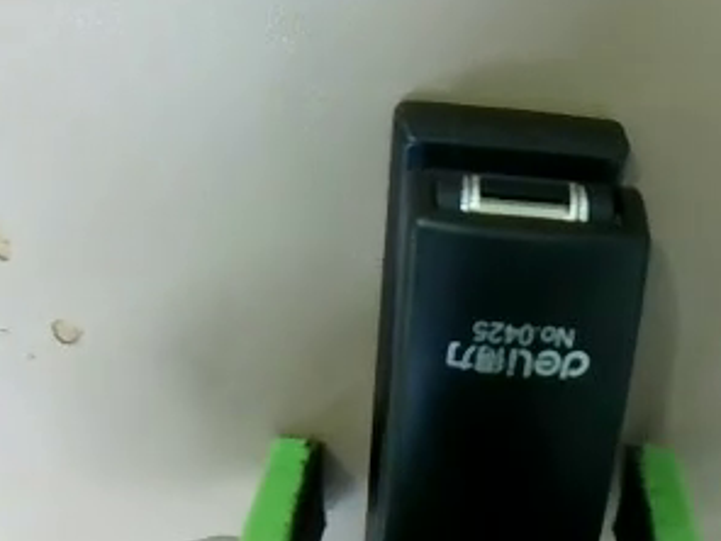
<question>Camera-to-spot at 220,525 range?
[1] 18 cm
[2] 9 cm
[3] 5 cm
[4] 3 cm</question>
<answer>1</answer>
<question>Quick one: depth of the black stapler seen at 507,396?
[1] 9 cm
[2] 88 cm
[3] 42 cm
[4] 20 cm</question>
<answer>1</answer>
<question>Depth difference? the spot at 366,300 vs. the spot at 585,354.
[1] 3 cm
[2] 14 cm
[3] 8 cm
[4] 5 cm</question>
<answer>4</answer>
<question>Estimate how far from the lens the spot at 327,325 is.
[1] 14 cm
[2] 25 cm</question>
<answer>1</answer>
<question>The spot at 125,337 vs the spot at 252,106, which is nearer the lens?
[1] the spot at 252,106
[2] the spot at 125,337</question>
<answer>1</answer>
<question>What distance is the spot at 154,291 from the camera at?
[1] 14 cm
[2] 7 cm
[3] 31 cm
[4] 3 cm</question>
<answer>1</answer>
